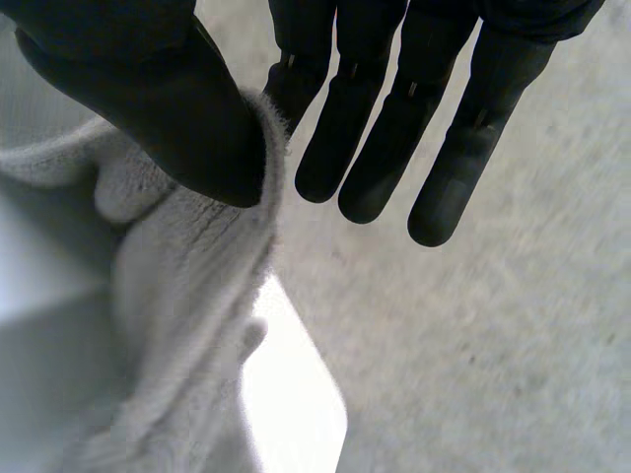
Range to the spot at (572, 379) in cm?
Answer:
53.3
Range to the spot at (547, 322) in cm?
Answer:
53.3
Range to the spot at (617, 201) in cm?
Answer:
49.6
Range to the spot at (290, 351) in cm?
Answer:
54.6
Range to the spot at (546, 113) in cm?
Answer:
50.4
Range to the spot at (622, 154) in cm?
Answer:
48.8
